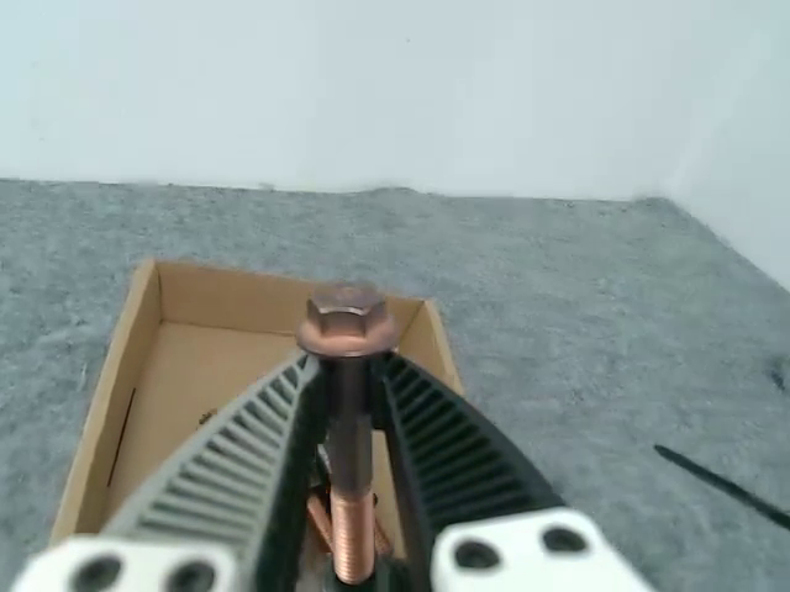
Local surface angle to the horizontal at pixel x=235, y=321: 85 degrees
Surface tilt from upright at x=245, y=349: 89 degrees
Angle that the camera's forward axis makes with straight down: 53 degrees
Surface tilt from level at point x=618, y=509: 0 degrees
